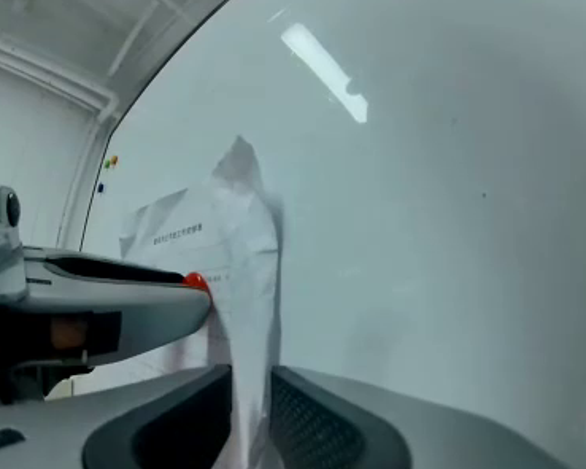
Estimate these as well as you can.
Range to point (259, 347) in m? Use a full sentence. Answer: Point (259, 347) lies at roughly 0.116 m from the camera.
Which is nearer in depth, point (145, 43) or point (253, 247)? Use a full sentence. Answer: For point (145, 43) versus point (253, 247), closer to the camera is point (253, 247).
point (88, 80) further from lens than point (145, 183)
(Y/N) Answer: Y
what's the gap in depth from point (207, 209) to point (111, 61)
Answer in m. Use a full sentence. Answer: The camera's distance to point (111, 61) is greater than its distance to point (207, 209) by 1.632 m.
